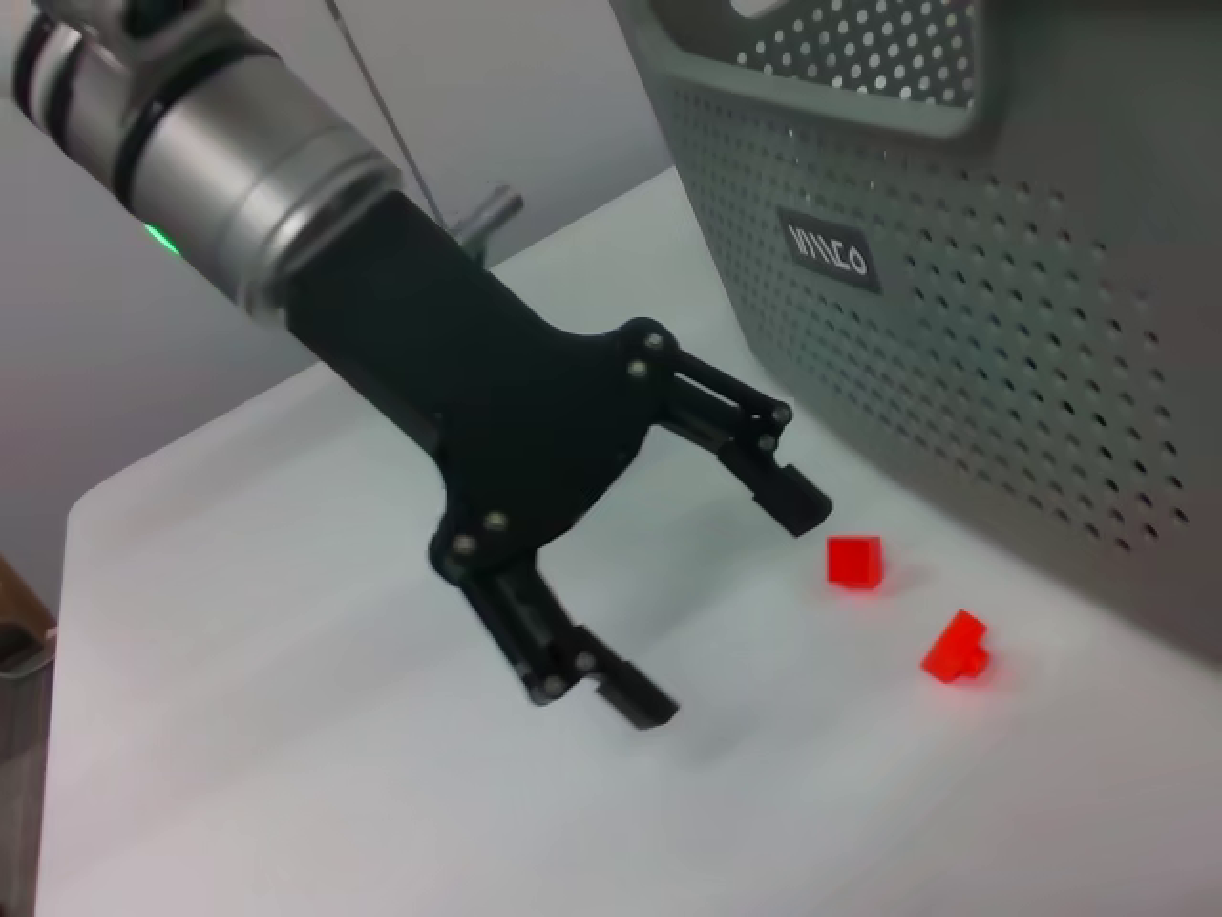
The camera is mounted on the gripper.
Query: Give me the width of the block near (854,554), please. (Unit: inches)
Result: 0.7 in, roughly.
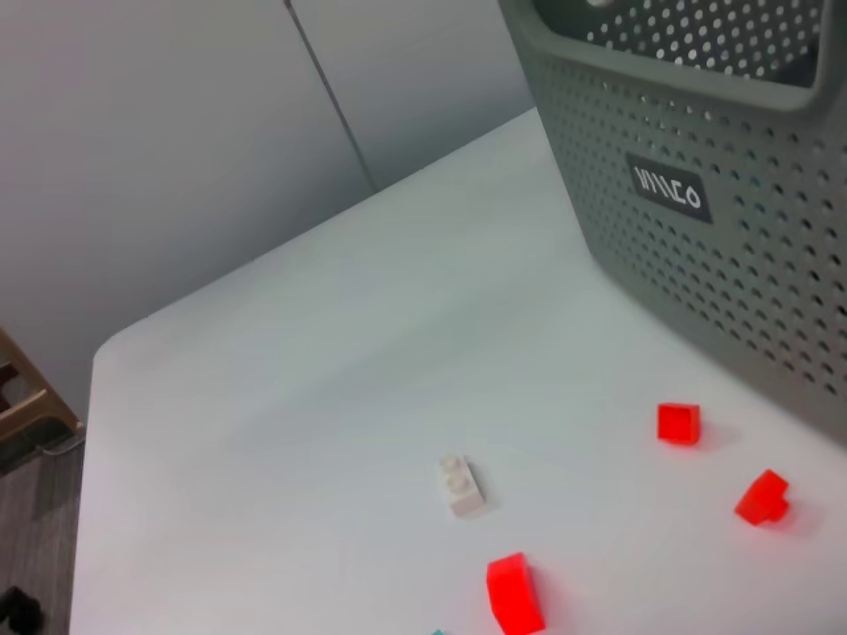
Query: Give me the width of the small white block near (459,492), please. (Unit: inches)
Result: 0.7 in, roughly.
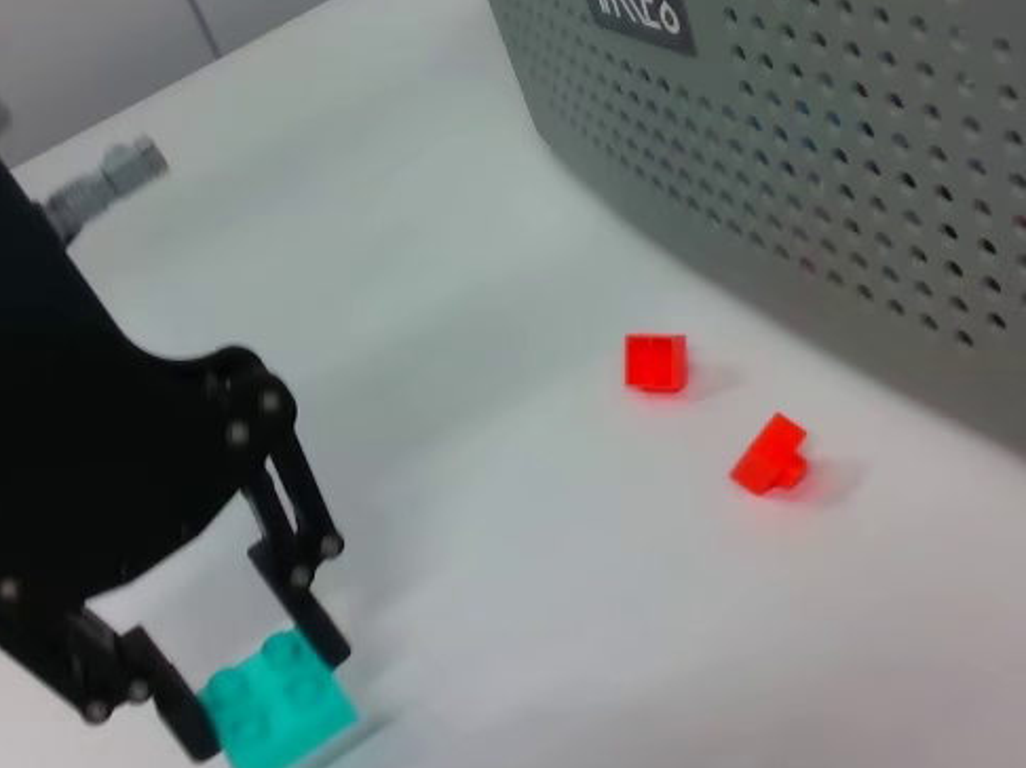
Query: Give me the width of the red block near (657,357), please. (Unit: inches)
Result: 0.7 in, roughly.
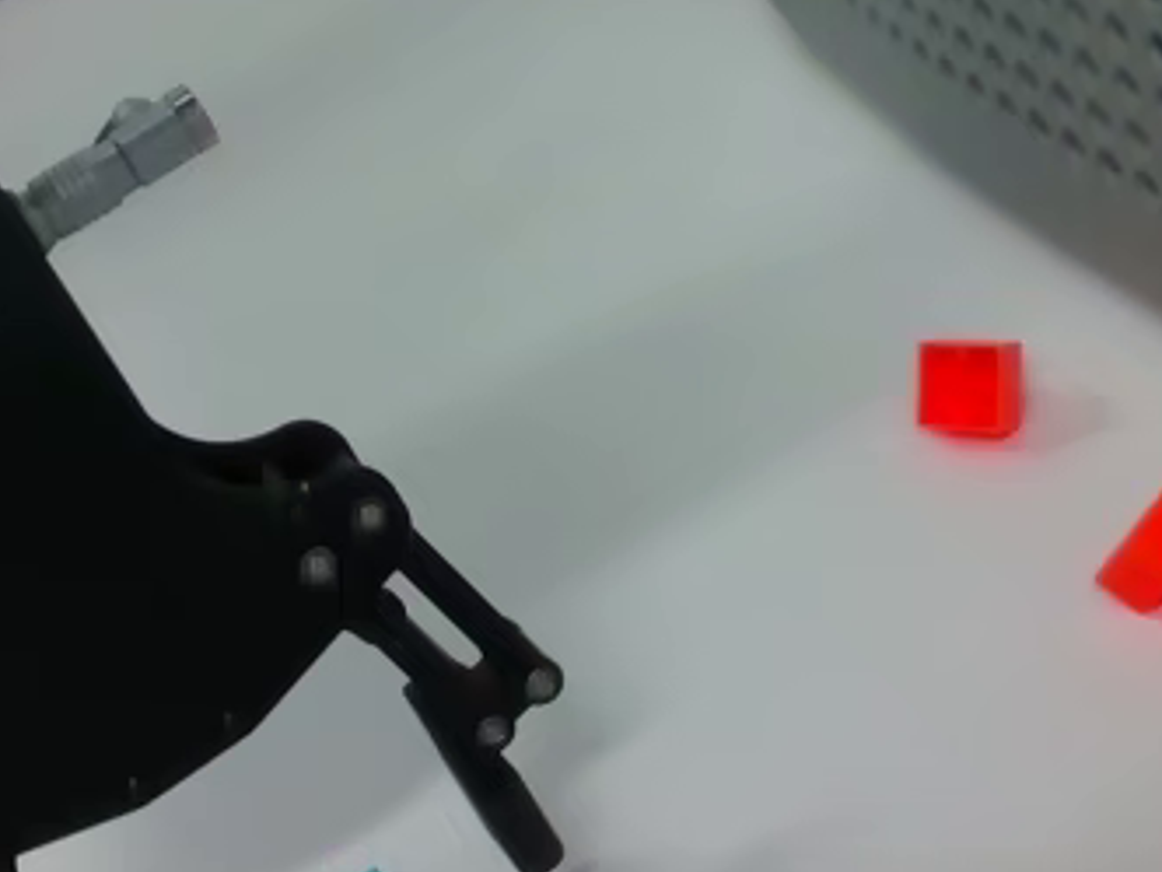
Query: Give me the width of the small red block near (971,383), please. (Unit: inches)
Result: 0.7 in, roughly.
